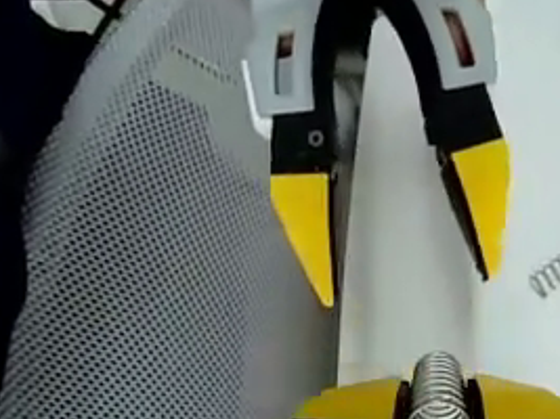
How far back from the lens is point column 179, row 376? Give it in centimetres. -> Roughly 23.3cm
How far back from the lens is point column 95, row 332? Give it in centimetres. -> Roughly 20.4cm
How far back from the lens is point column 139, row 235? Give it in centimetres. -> Roughly 22.4cm
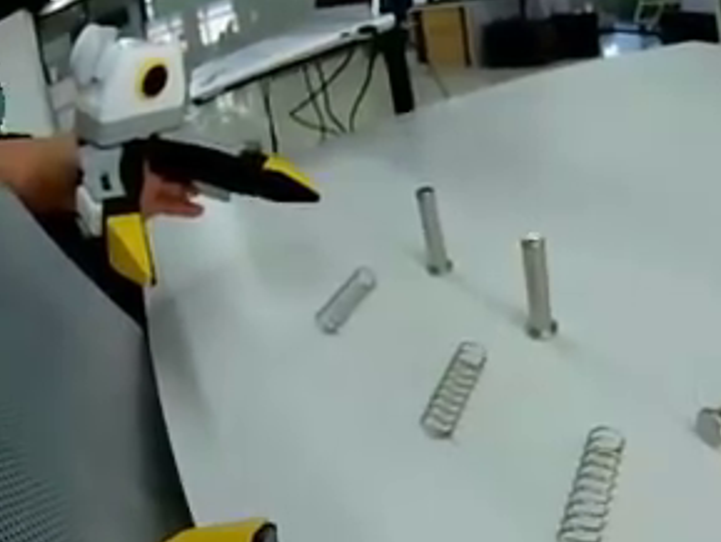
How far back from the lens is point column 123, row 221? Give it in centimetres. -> Roughly 29.5cm
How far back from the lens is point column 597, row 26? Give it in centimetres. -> Roughly 472.2cm
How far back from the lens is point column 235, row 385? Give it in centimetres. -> Roughly 31.0cm
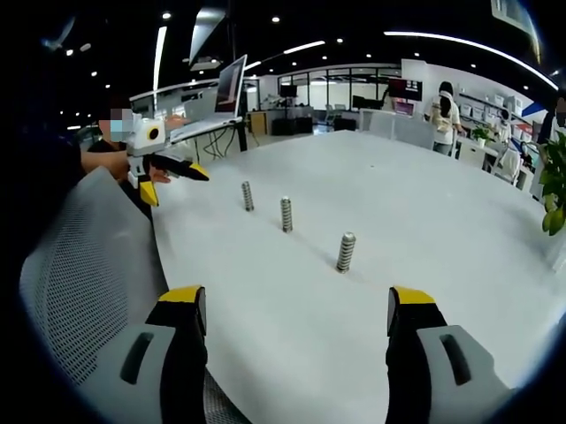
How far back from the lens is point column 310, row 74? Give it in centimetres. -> Roughly 508.3cm
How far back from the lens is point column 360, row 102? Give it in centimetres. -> Roughly 420.8cm
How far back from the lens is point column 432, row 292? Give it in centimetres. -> Roughly 16.7cm
